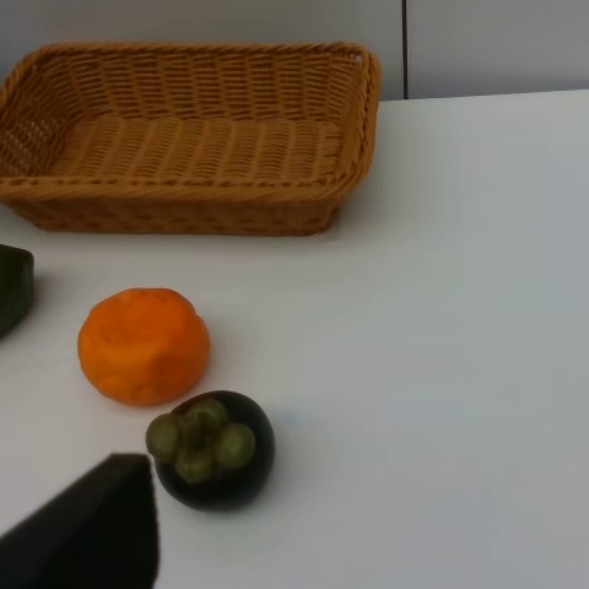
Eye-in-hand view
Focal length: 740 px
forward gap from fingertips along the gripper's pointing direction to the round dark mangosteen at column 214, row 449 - 8.6in
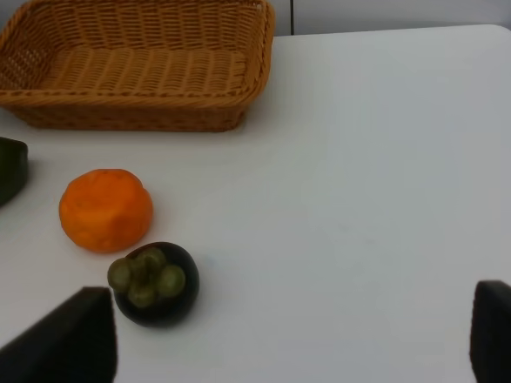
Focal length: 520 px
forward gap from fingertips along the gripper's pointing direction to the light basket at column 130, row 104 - 14.9in
